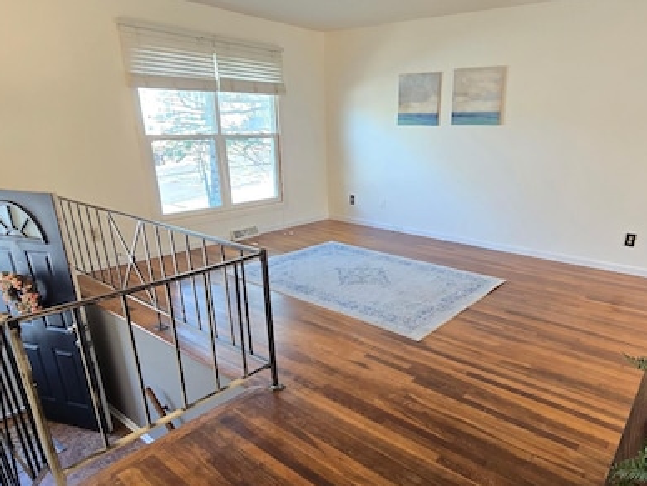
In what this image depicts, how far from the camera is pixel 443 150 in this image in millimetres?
5016

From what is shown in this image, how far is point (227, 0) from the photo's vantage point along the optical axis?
15.0 ft

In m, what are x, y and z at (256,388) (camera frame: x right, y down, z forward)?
(-0.36, 0.83, 2.43)

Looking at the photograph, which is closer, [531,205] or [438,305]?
[438,305]

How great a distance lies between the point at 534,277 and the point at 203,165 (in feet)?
12.1

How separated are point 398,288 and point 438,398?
1.61 meters

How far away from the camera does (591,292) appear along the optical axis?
137 inches

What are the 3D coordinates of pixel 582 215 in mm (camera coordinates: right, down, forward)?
(2610, -268, 4064)

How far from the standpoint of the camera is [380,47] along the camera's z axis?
212 inches

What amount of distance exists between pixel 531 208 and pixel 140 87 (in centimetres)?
402

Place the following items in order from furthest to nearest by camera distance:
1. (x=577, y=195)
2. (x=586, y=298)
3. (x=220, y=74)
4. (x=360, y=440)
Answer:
(x=220, y=74) → (x=577, y=195) → (x=586, y=298) → (x=360, y=440)

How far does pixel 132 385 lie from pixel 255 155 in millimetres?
2999

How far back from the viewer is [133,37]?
4.36 metres

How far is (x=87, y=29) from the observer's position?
414 centimetres

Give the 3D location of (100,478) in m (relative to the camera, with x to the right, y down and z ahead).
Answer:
(-0.91, 0.98, 1.82)

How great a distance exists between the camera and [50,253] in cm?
355

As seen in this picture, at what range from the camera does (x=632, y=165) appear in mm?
3689

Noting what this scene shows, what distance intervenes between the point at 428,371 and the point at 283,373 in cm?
87

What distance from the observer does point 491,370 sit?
2.44 meters

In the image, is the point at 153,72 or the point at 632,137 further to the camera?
the point at 153,72

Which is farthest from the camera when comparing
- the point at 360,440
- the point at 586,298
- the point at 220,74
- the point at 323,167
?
the point at 323,167

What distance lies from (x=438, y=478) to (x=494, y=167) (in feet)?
12.2
